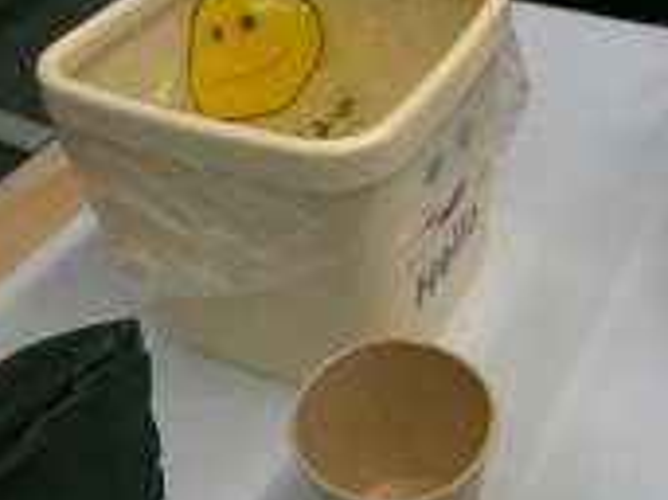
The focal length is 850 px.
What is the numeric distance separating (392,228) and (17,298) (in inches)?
9.89

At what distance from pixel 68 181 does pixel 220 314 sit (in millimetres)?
244

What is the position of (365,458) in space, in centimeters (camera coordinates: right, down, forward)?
(1.3, 8.7, 34.9)

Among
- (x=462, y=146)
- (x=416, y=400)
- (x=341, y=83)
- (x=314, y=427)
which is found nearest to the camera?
(x=314, y=427)

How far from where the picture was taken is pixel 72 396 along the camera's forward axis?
82 mm

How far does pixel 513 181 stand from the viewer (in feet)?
1.690

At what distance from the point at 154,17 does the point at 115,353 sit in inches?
13.74

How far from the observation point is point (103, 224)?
392 millimetres

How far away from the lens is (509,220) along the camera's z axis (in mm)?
488

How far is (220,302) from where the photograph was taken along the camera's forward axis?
0.399 metres

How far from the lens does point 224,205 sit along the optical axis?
1.112 ft

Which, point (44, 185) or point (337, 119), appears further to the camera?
point (44, 185)

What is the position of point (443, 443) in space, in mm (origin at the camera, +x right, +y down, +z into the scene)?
(45, 79, 341)

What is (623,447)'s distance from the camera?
36.0 centimetres

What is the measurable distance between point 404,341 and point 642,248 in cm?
20.4

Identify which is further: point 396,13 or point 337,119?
point 337,119

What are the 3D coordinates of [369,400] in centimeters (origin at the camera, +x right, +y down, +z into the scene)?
(1.4, 5.9, 33.3)

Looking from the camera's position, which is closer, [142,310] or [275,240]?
[275,240]

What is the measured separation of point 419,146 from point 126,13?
15.6cm

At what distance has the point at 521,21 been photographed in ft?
2.169

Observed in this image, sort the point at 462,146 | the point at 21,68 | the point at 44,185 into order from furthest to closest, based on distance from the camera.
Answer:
the point at 21,68 → the point at 44,185 → the point at 462,146

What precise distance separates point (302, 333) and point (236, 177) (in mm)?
88

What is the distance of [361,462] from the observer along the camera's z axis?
348 mm
